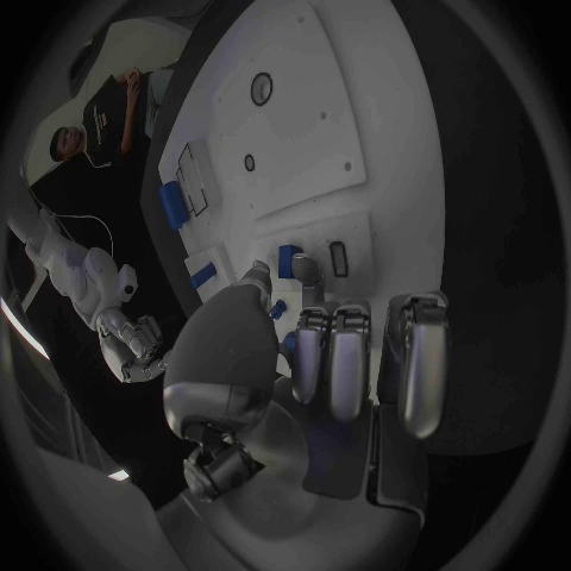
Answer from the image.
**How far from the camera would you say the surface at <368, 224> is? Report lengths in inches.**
3.8 in

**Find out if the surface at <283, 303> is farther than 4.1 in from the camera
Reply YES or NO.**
YES

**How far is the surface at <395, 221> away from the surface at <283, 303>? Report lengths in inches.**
5.5 in

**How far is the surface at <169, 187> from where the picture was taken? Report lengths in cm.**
19.2 cm

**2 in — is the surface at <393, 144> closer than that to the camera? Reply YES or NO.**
NO

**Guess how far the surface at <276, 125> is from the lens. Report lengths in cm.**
9.7 cm

